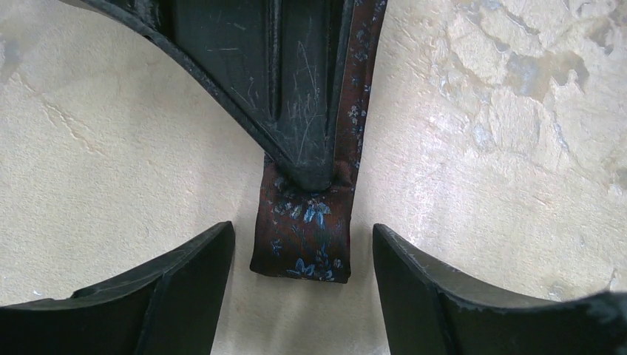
Quick one: depth of point (563, 190)?
Options: 88 mm | 169 mm
169 mm

Is point (192, 58) more than 240 mm from where the picture was taken?
Options: Yes | No
No

Point (172, 314) or point (350, 106), farther from camera?
Options: point (172, 314) | point (350, 106)
point (350, 106)

Estimate how far from the lens point (604, 89) is.
Options: 178 mm | 368 mm | 762 mm
178 mm

What's the camera depth reading for point (574, 126)?
Options: 174 mm | 363 mm | 121 mm | 251 mm
174 mm

For this image, is point (8, 139) less than 260 mm away from the camera?
Options: Yes | No
Yes

Work out how far point (350, 106) is from point (192, 58).
Options: 175 mm | 85 mm
85 mm

What is the Euclidean distance between point (172, 314) and point (574, 126)?
Options: 101 mm | 48 mm | 212 mm
212 mm

